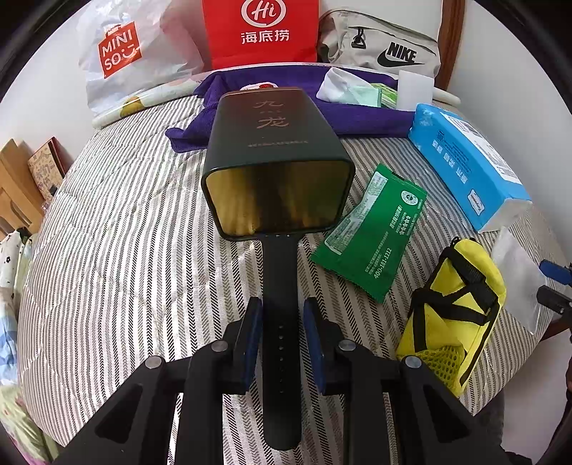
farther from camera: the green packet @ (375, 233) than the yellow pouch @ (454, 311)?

Yes

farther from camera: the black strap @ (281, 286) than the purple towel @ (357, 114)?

No

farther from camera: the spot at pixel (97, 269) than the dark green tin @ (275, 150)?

Yes

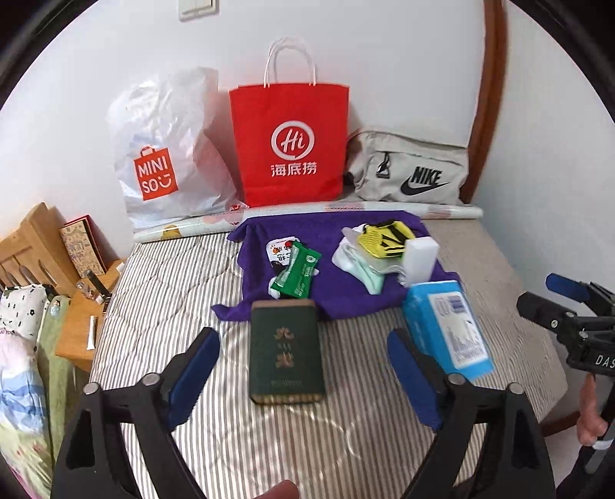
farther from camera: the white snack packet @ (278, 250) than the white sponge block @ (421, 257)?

Yes

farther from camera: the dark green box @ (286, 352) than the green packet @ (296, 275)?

No

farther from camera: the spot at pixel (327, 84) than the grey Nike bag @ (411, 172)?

No

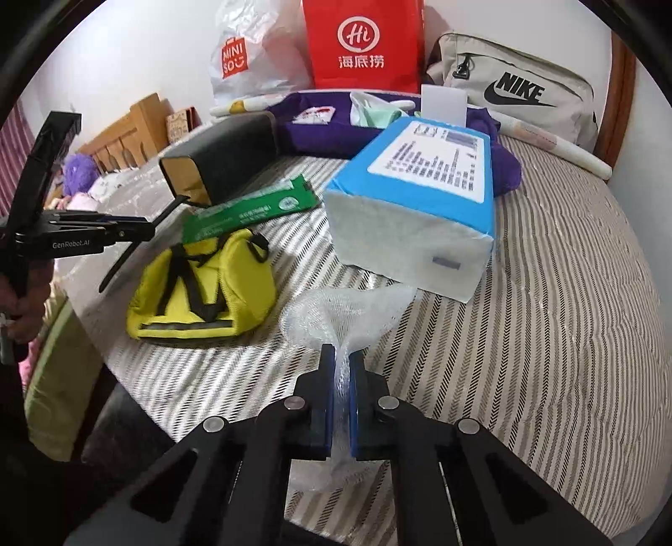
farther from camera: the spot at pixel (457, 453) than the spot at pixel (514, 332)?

No

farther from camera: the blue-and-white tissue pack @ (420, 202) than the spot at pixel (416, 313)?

No

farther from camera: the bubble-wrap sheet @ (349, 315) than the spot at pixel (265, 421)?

Yes

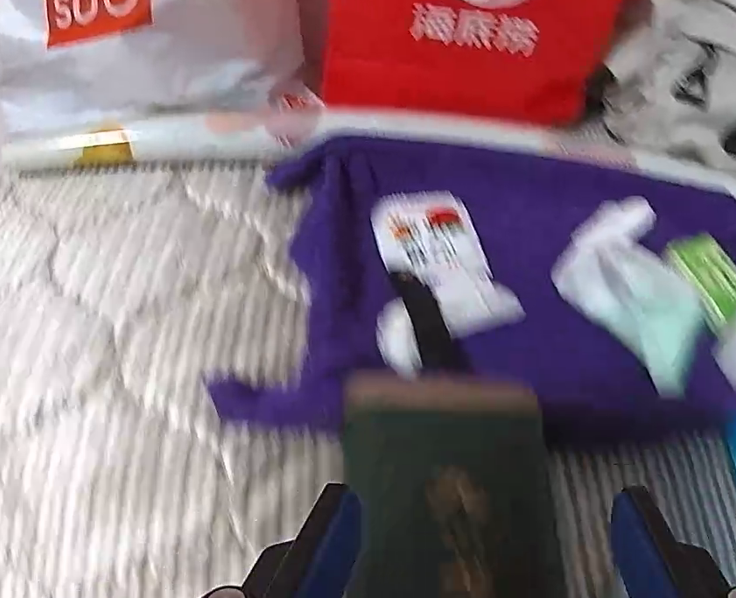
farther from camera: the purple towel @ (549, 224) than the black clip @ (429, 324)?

Yes

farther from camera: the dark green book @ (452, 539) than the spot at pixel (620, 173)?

No

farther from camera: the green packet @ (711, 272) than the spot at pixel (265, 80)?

No

